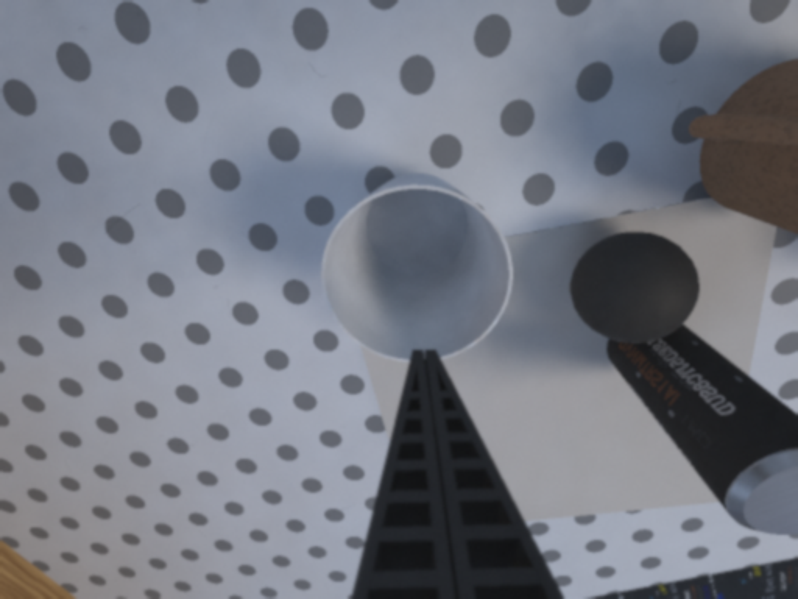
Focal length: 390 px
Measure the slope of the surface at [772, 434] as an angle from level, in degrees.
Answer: 90°.
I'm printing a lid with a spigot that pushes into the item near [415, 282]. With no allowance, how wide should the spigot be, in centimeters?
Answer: 8.2 centimeters.
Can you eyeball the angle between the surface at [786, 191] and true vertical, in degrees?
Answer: 1°.
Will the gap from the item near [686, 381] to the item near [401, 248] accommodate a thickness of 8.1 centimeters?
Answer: Yes.
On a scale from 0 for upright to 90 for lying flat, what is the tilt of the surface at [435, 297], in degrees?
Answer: 5°.
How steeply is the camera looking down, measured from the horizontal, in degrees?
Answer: 65°.
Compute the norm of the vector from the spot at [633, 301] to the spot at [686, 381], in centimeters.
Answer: 5.4 centimeters.
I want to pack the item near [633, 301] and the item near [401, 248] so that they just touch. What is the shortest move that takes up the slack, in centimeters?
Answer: 6.1 centimeters.
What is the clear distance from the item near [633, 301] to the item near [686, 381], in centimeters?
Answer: 0.8 centimeters.
